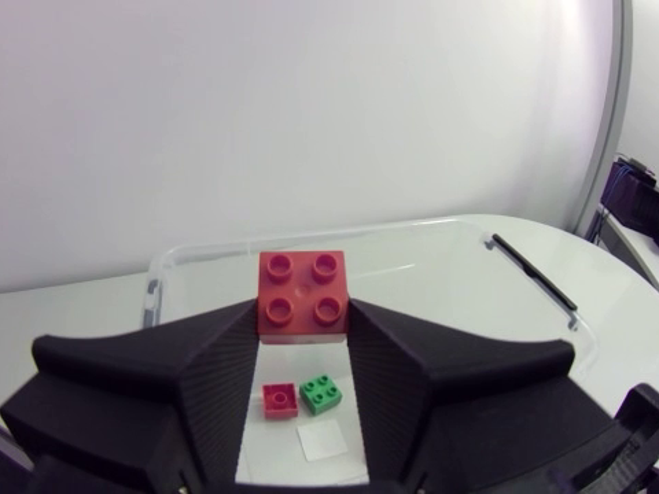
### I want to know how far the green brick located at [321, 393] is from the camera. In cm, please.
28.3

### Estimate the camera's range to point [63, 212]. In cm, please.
31.9

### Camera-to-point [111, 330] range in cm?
32.0

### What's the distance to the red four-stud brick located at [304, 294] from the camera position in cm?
10.5

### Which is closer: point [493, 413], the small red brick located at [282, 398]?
point [493, 413]

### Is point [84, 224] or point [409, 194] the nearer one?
point [84, 224]

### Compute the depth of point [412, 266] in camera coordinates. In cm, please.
28.2

